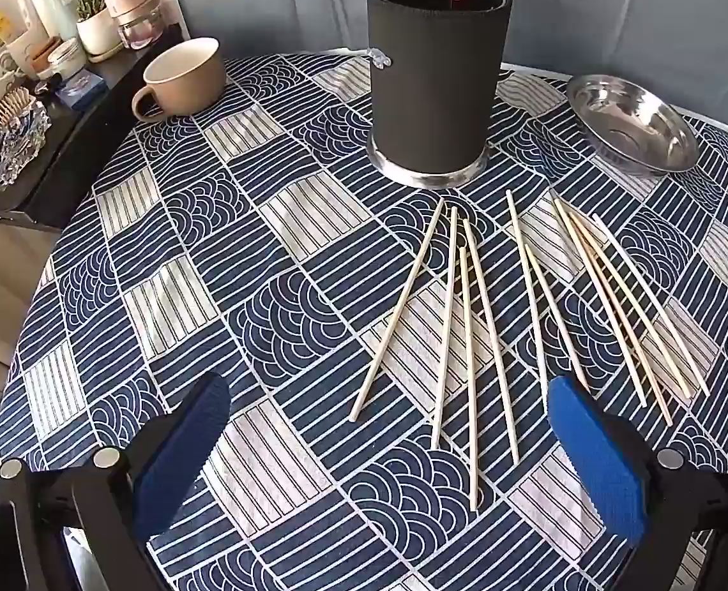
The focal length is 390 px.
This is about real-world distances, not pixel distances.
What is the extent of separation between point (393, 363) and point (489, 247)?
0.396 ft

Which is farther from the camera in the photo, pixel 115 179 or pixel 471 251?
pixel 115 179

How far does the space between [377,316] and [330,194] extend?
123mm

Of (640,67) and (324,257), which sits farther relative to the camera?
(640,67)

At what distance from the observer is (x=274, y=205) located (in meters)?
0.330

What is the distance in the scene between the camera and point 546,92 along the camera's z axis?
0.386 metres

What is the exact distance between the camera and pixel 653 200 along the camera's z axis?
0.313 m

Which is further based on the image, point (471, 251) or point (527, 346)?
point (471, 251)

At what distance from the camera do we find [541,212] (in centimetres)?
31.1

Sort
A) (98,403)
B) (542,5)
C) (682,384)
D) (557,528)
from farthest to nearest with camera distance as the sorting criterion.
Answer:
(542,5) → (98,403) → (682,384) → (557,528)

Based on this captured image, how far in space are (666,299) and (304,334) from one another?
0.300 metres

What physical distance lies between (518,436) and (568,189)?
22.9cm

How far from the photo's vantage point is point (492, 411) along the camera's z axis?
0.797ft

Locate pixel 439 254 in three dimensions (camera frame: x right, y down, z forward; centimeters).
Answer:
(5.8, -3.2, 30.0)

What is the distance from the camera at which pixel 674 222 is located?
0.971ft

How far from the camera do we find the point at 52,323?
0.291 m

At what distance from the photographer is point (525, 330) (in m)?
0.264

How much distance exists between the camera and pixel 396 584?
195 mm

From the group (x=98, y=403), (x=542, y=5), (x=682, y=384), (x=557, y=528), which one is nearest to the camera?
(x=557, y=528)

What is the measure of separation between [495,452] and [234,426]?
0.173m

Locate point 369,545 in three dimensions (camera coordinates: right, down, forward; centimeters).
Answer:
(0.1, 15.7, 21.0)

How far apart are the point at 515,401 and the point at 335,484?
0.129m

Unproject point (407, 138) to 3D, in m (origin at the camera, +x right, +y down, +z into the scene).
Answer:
(0.035, -0.129, 0.303)
